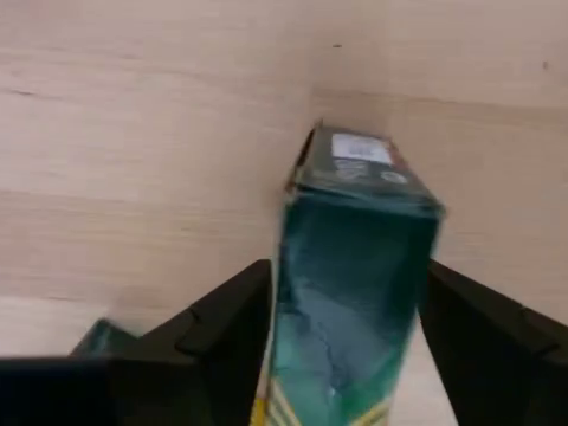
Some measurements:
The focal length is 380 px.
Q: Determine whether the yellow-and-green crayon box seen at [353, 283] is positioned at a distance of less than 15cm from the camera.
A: yes
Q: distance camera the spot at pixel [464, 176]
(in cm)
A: 13.1
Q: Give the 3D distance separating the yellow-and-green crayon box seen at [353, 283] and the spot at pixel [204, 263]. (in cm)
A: 9.3
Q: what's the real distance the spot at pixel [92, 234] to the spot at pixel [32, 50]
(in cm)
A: 6.5
